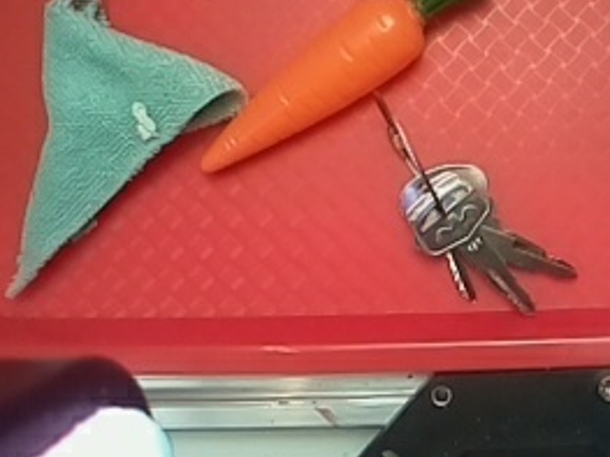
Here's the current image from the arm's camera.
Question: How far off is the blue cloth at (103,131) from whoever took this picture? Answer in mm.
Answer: 292 millimetres

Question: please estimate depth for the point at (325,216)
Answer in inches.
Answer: 11.6 inches

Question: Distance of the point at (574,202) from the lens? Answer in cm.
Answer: 28.0 centimetres

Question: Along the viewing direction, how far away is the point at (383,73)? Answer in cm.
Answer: 27.3 centimetres

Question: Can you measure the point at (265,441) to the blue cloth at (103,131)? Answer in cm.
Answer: 13.4 centimetres

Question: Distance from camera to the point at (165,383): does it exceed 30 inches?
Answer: Nope

